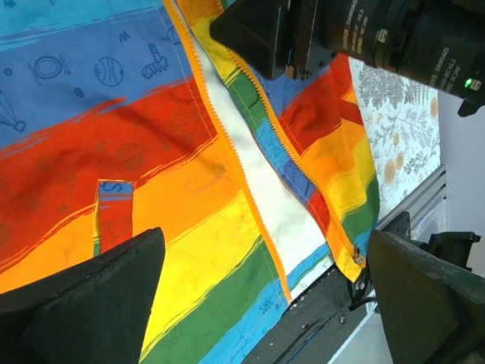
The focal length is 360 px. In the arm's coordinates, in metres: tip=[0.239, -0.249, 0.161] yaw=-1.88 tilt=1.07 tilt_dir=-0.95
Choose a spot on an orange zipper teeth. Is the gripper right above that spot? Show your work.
Orange zipper teeth: at (180, 24)
Spot straight below the gripper: (114, 209)
Error right in the image ≈ 0.053 m
Error up in the image ≈ 0.137 m
Image right, in the arm's axes = (cos(yaw), sin(yaw)) = (cos(-1.88), sin(-1.88)) = (-0.304, -0.953)
Image up, in the arm's axes = (-sin(yaw), cos(yaw)) = (0.953, -0.304)
Move = error right × image right + error up × image up = 0.053 × (-0.304, -0.953) + 0.137 × (0.953, -0.304) = (0.114, -0.092) m
Target = tip + move = (0.239, -0.249) + (0.114, -0.092) = (0.353, -0.341) m
Length of the move = √(0.114² + (-0.092)²) = 0.146 m
Lined up (within 0.02 m)? 0.146 ≥ 0.02, so no
